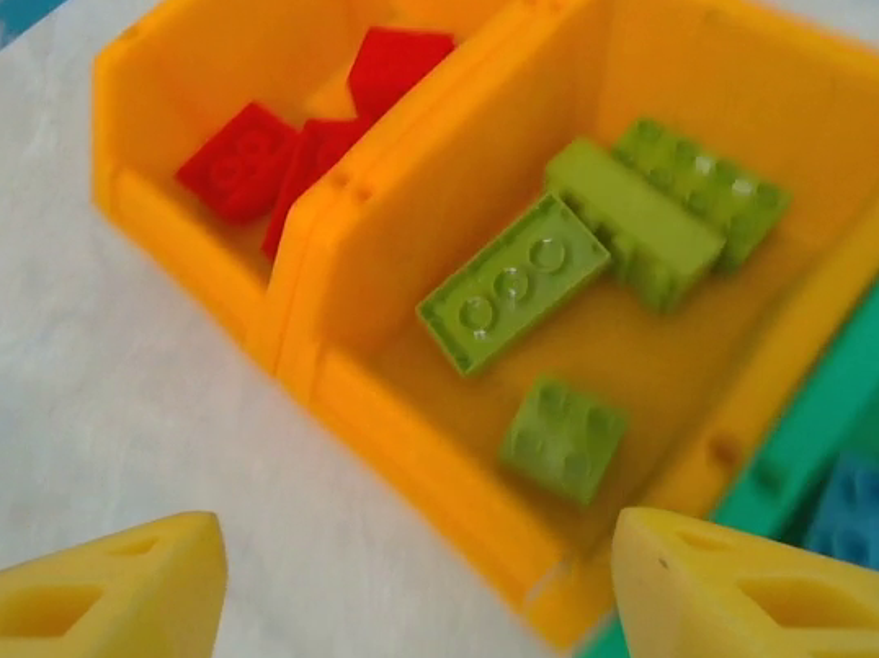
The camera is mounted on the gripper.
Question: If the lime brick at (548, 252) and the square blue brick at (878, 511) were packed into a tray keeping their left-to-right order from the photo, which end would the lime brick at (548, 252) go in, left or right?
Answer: Left.

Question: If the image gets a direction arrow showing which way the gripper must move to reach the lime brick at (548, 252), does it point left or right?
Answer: Right.

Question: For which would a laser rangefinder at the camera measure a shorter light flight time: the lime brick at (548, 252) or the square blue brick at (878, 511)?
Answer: The square blue brick.

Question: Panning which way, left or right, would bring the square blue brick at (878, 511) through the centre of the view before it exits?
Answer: Right.

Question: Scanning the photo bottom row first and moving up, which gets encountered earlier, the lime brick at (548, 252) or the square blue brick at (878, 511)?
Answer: The square blue brick.

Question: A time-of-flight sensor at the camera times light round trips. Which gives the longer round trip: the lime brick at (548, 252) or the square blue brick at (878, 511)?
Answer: The lime brick.

